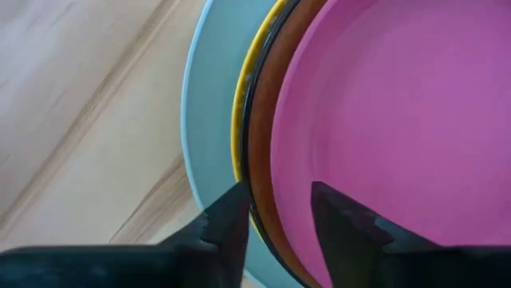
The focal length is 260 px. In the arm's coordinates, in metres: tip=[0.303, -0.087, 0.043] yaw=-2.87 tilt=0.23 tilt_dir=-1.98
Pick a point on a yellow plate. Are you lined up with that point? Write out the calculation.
Yellow plate: pixel (239, 112)
Where the gripper would land: (276, 184)
Gap right in the image ~ -0.017 m
Gap up in the image ~ 0.033 m
Image right, in the arm's axes = (cos(yaw), sin(yaw)) = (cos(-2.87), sin(-2.87)) = (-0.963, -0.268)
Image up, in the arm's axes = (-sin(yaw), cos(yaw)) = (0.268, -0.963)
Move = gap right * image right + gap up * image up = -0.017 * (-0.963, -0.268) + 0.033 * (0.268, -0.963) = (0.025, -0.027) m
New position = tip + move = (0.303, -0.087) + (0.025, -0.027) = (0.328, -0.114) m
Length of the move = sqrt(0.025**2 + (-0.027)**2) = 0.037 m
Lined up (within 0.02 m)? 0.037 >= 0.02, so no
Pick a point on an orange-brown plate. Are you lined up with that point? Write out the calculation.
Orange-brown plate: pixel (261, 137)
Where the gripper would land: (276, 184)
Gap right in the image ~ -0.007 m
Gap up in the image ~ 0.022 m
Image right, in the arm's axes = (cos(yaw), sin(yaw)) = (cos(-2.87), sin(-2.87)) = (-0.963, -0.268)
Image up, in the arm's axes = (-sin(yaw), cos(yaw)) = (0.268, -0.963)
Move = gap right * image right + gap up * image up = -0.007 * (-0.963, -0.268) + 0.022 * (0.268, -0.963) = (0.013, -0.019) m
New position = tip + move = (0.303, -0.087) + (0.013, -0.019) = (0.316, -0.106) m
Length of the move = sqrt(0.013**2 + (-0.019)**2) = 0.023 m
Lined up (within 0.02 m)? 0.023 >= 0.02, so no
